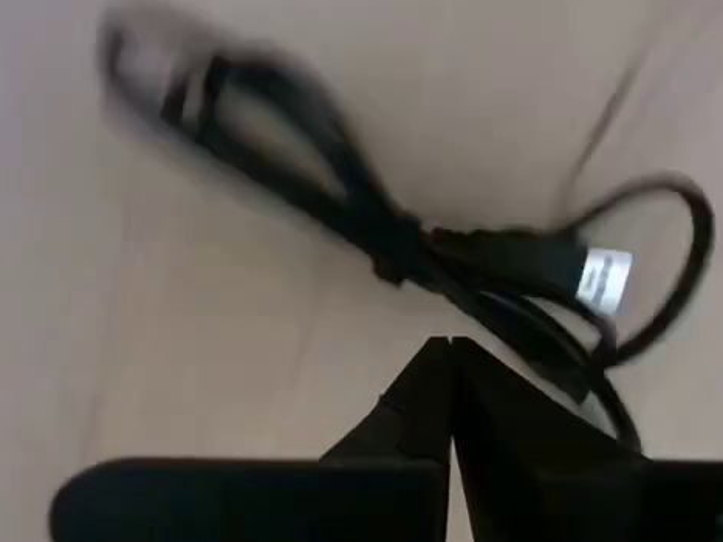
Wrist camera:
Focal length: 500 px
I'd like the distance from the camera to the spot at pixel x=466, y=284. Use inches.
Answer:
The camera is 4.7in from the spot at pixel x=466, y=284.
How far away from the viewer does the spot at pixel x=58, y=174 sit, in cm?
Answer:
I'd say 11.1cm.
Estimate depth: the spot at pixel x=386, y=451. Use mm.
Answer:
60mm from the camera.
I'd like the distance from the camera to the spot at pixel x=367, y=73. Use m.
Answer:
I'd say 0.106m.
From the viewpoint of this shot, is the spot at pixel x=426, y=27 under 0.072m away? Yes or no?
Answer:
no
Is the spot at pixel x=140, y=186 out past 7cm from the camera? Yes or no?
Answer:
yes
